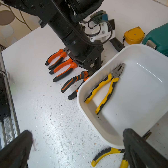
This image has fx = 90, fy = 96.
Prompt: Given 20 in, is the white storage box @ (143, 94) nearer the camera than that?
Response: yes

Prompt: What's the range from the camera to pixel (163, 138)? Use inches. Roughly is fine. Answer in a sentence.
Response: I'd estimate 10 in.

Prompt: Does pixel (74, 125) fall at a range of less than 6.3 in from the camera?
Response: no

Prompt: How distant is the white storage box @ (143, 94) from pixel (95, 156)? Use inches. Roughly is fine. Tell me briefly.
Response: approx 8 in

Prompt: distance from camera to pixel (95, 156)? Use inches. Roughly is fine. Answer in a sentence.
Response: That's 10 in.

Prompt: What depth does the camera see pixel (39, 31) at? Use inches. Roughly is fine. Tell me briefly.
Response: About 18 in from the camera.

